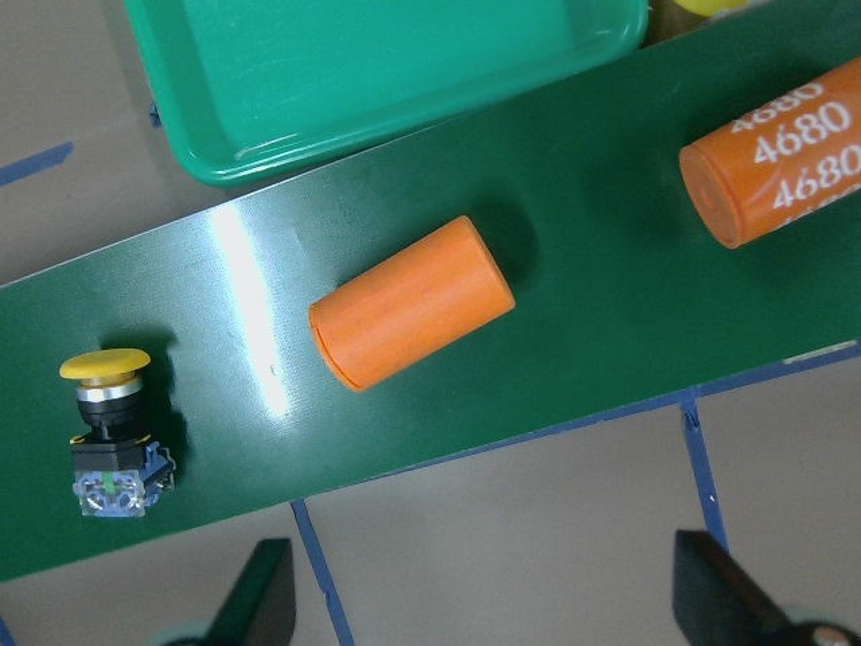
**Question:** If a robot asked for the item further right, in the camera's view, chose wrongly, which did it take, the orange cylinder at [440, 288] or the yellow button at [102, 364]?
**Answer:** The yellow button

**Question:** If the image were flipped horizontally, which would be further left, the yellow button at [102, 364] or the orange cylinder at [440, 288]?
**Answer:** The orange cylinder

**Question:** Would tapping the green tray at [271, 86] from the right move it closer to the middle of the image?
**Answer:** No

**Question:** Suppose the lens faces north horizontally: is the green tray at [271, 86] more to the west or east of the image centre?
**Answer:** West

